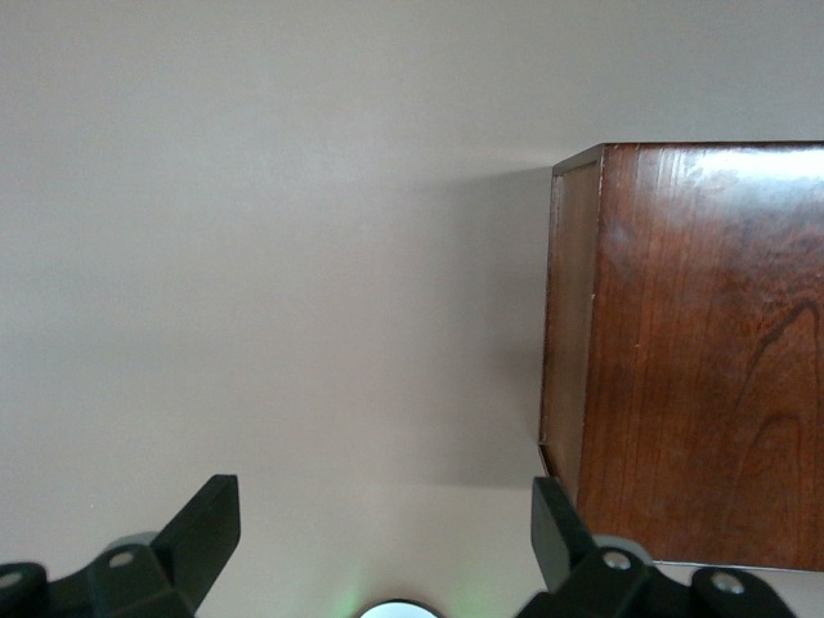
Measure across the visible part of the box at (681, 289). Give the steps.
True span ≈ 33.7 cm
Edge pixels: (681, 143), (681, 559)
Apparent span = 559 - 143 = 416 px
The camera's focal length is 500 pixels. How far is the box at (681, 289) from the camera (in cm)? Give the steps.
Depth = focal length * true span / apparent span = 500 * 33.7 / 416 = 40.5 cm
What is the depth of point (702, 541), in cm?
41.4
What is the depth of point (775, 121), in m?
0.534
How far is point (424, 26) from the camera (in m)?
0.547
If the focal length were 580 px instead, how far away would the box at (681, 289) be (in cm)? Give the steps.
Depth = focal length * true span / apparent span = 580 * 33.7 / 416 = 47.0 cm
